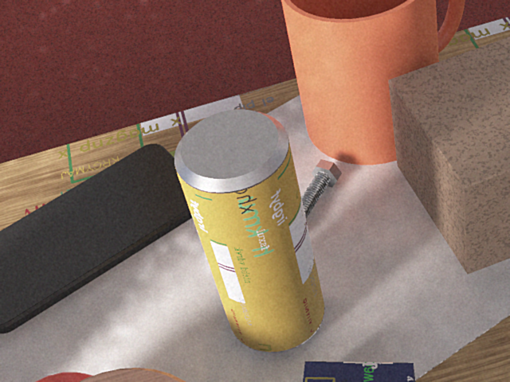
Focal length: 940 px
[request] How far does the can at [253, 227] lie from the point of view of this shot in m?
[reply] Around 0.426 meters.
[request] Find how much deeper the spot at pixel [94, 269] is than the spot at pixel [289, 245] in this image. Give it in m.
[reply] Around 0.111 meters.
[request] Answer this for the image: the spot at pixel [225, 205] closer to the camera than the spot at pixel [68, 138]? (Y/N)
[reply] Y.
[request] Tell me the distance between the can at [253, 227] and the spot at pixel [94, 269]. Give it in m.
[reply] Around 0.165 meters.
[request] Along the viewing direction, how far away is the spot at pixel [444, 224] in m?
[reply] Around 0.524 meters.
[request] Taking the spot at pixel [240, 302] as the reference, how far behind it is the spot at pixel [389, 147] in depth in m?
[reply] Around 0.104 meters.
[request] Find the distance between the spot at pixel [68, 138] and the spot at pixel [240, 302]. Give it in m.
[reply] Around 1.366 meters.
